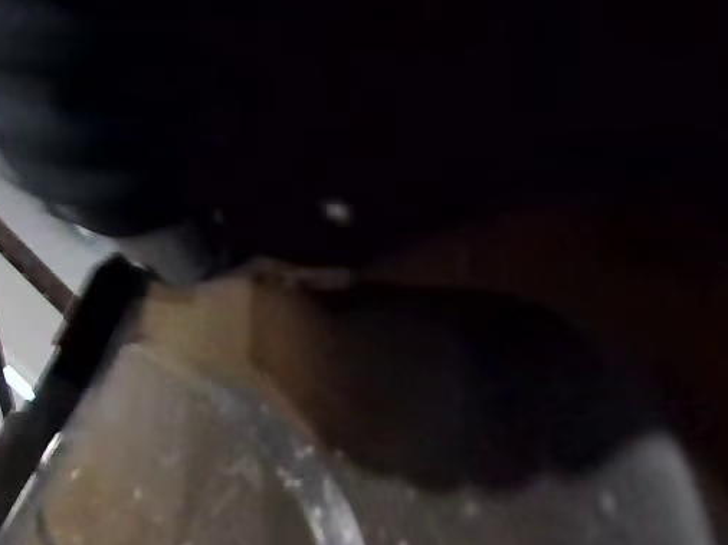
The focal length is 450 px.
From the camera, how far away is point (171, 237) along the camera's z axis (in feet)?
0.379

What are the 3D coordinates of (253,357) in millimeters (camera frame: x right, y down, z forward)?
(-32, 25, 128)

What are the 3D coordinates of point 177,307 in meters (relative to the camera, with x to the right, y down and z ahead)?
(-0.058, 0.011, 0.136)

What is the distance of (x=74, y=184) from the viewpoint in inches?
3.93

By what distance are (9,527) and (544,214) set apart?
0.159 meters

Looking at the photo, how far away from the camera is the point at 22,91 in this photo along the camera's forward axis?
8.7 centimetres

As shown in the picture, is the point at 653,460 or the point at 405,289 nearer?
the point at 653,460

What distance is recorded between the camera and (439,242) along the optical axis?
11.0cm

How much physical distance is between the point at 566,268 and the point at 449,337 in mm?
29

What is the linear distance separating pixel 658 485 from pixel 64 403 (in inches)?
6.00

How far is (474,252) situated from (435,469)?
50mm

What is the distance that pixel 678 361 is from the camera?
0.307 ft

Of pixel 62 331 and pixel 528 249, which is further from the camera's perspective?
pixel 62 331

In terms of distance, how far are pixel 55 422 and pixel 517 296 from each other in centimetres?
13.5

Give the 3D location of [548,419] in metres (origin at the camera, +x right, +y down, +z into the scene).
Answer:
(0.037, 0.030, 0.094)

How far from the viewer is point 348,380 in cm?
11.0

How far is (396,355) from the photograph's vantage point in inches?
4.16

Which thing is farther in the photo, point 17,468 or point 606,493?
point 17,468

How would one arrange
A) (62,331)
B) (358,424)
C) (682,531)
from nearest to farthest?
(682,531) < (358,424) < (62,331)

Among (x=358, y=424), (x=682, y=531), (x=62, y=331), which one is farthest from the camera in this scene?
(x=62, y=331)

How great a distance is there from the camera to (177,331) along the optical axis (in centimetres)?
13.4

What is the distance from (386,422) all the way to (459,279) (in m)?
0.037

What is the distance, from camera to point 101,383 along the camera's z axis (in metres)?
0.132
